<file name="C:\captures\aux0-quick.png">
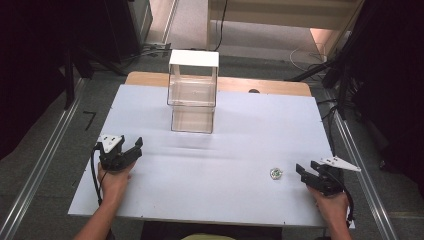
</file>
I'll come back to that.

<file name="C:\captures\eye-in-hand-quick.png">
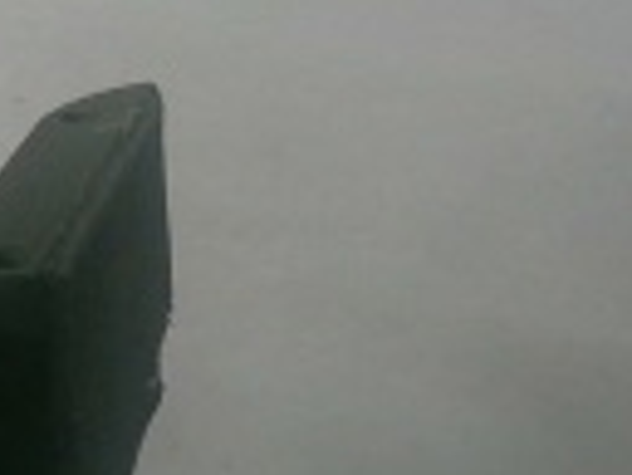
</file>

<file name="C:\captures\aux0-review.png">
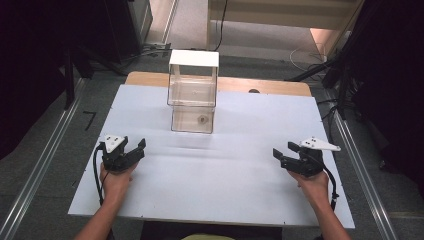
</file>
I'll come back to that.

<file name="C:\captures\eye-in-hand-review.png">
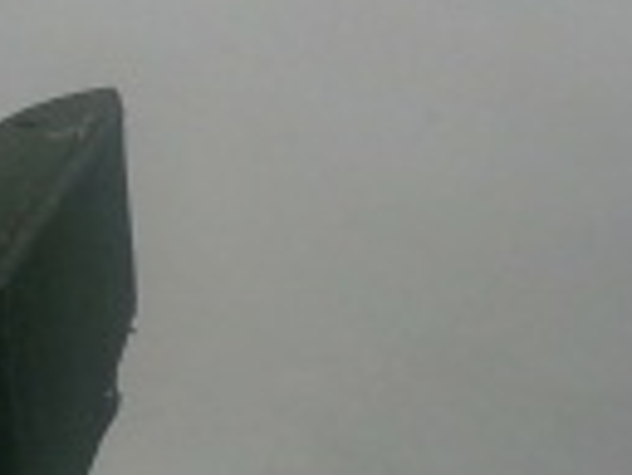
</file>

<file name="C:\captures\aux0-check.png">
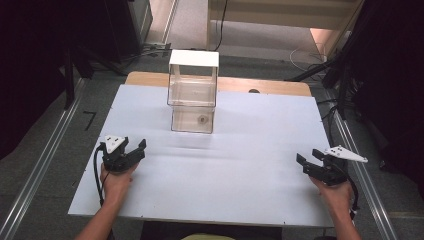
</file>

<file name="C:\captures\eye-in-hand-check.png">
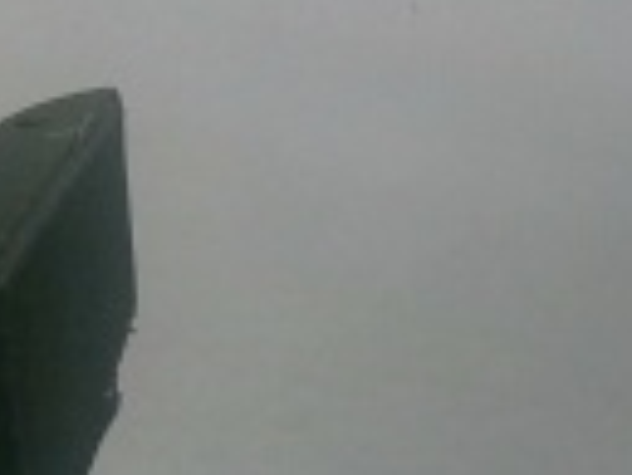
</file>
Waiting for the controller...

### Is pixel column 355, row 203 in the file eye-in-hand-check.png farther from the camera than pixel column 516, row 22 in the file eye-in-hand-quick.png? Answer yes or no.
yes

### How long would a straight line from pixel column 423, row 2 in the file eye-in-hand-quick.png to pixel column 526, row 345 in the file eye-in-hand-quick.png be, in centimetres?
5.6 centimeters

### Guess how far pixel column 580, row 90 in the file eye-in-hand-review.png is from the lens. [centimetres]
20.7 centimeters

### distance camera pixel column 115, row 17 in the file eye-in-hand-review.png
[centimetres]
23.2 centimeters

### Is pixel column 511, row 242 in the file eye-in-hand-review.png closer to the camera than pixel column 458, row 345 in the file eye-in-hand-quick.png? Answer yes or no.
no

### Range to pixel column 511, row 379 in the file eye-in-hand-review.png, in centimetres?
17.6 centimeters

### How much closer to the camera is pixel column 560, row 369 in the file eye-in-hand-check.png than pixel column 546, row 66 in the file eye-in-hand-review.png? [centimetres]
4.3 centimeters

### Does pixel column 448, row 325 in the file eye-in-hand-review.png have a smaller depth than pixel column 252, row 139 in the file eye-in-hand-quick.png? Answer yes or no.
no

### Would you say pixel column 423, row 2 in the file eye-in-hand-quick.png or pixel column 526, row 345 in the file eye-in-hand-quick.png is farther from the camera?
pixel column 423, row 2 in the file eye-in-hand-quick.png

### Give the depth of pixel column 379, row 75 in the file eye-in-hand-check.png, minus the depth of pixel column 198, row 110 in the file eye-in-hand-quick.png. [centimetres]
4.9 centimeters

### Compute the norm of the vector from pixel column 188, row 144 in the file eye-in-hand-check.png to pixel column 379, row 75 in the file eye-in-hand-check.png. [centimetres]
3.9 centimeters

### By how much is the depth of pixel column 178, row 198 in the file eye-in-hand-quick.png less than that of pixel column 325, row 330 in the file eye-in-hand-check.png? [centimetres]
2.8 centimeters

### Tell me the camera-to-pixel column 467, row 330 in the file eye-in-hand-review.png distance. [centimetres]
18.2 centimeters

